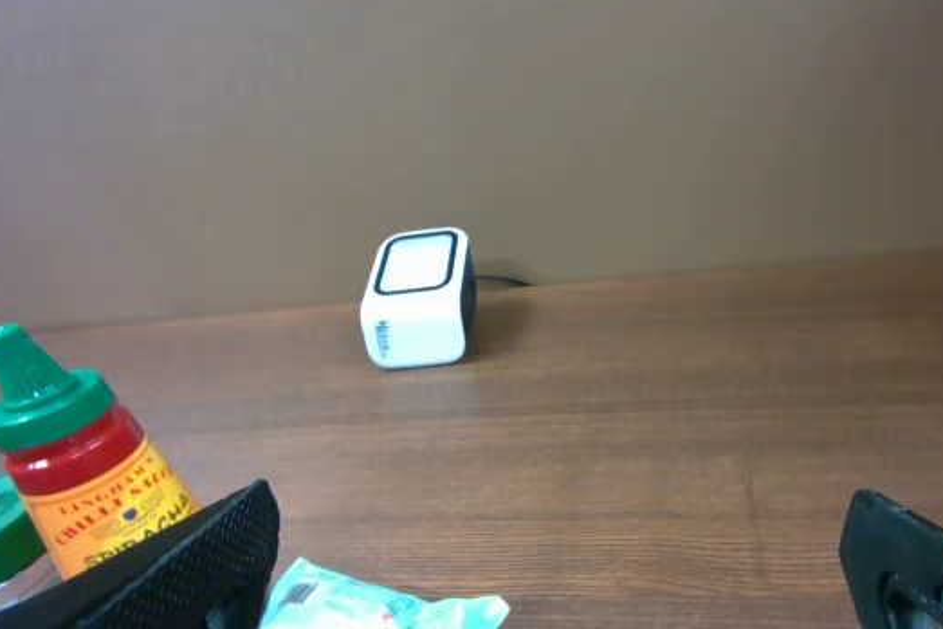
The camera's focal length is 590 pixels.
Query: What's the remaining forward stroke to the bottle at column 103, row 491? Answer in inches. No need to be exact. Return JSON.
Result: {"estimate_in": 4}
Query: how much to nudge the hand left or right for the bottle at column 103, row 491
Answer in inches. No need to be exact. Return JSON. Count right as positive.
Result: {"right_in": -7}
